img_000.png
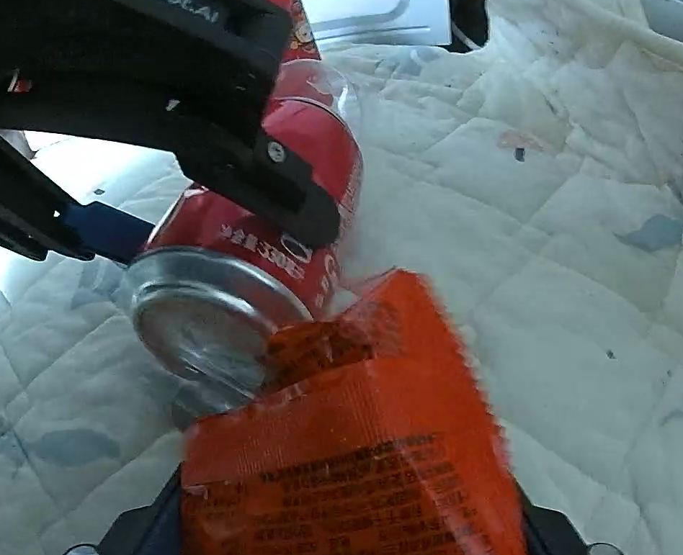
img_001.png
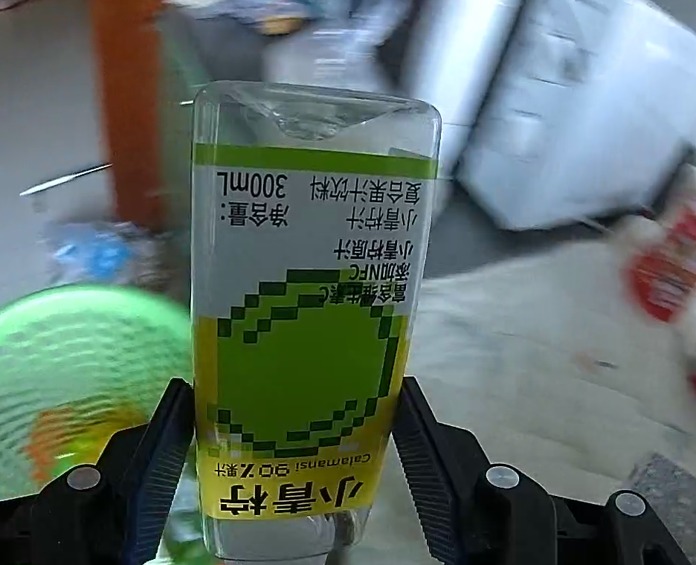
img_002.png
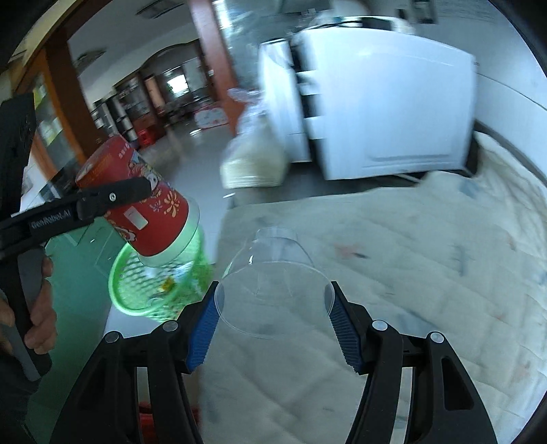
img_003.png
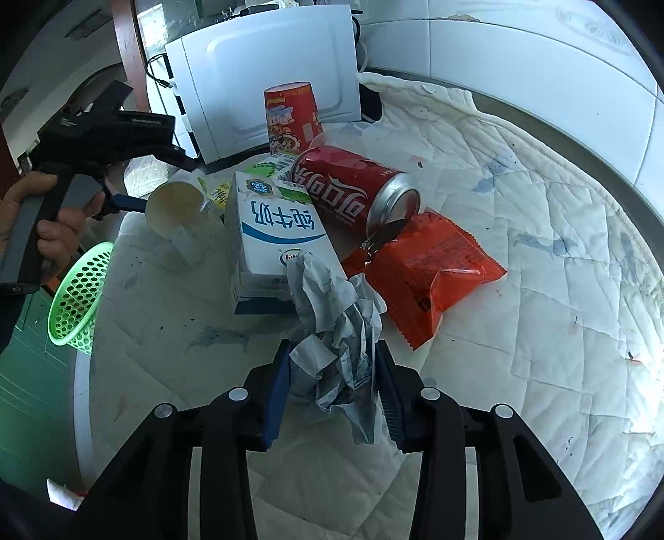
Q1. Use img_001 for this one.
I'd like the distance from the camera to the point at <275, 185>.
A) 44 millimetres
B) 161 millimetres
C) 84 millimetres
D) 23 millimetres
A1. C

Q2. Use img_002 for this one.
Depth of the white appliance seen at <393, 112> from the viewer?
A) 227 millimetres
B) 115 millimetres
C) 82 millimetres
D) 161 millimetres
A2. A

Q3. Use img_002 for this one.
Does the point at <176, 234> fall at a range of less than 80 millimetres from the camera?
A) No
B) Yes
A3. A

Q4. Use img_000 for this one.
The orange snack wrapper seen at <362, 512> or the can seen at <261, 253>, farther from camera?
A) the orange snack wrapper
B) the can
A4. B

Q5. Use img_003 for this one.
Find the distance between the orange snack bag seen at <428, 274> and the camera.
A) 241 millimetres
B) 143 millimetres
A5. B

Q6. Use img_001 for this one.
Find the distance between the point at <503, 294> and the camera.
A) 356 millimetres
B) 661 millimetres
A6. A

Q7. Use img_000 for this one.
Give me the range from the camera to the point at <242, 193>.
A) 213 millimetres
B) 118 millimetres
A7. B

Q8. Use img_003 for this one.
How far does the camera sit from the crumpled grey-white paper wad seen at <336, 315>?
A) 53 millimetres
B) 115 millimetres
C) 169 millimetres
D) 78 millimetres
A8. B

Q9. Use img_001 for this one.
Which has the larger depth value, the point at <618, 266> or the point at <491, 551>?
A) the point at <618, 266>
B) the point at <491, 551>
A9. A

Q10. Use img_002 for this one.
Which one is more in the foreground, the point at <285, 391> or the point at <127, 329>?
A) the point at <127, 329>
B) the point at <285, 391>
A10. B

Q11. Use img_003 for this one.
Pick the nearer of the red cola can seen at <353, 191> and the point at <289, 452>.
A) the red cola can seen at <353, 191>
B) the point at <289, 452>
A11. B

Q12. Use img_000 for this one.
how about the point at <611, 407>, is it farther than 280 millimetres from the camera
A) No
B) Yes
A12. A

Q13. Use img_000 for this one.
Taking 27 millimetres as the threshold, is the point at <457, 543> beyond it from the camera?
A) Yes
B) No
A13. A

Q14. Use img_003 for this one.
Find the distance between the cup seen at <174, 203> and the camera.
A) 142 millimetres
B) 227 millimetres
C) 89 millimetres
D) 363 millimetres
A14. B

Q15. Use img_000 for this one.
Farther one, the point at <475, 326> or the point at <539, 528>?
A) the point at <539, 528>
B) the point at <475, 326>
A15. B

